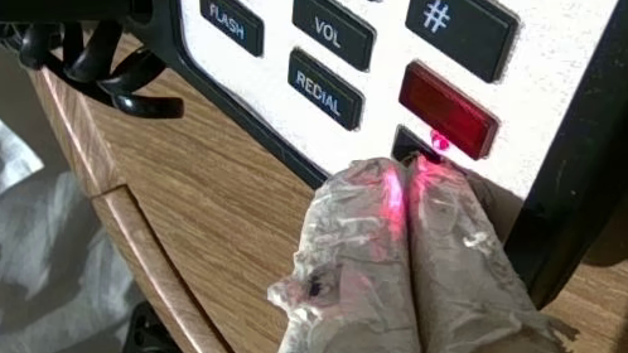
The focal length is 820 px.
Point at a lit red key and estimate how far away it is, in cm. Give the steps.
Location: (448, 110)
Edge pixels: (404, 80), (490, 143)
Apparent size = sqrt((490 - 404)^2 + (143 - 80)^2) = 107 px
True size ≈ 1.4 cm
Distance = focal length * true size / apparent size = 820 * 1.4 / 107 = 10.7 cm
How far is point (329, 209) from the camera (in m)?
0.109
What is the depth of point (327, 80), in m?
0.118
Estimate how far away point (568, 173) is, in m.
0.097
